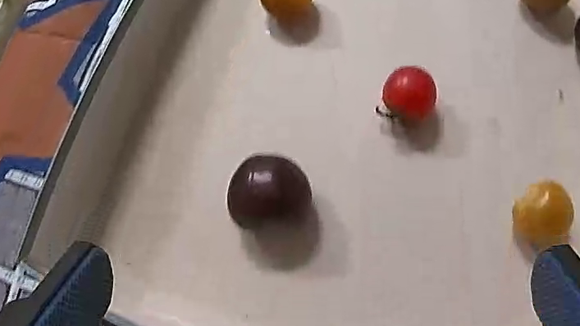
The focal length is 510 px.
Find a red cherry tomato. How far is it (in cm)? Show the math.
Location: (412, 90)
Edge pixels: (382, 93), (436, 93)
Span in pixels = 436 - 382 = 54 px
Real span ≈ 2.0 cm
Distance = focal length × real span / span in pixels = 510 × 2.0 / 54 = 18.9 cm
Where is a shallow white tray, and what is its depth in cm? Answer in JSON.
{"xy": [394, 305], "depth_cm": 16.4}
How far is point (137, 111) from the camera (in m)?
0.199
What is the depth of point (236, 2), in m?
0.224
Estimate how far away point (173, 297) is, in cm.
16.9
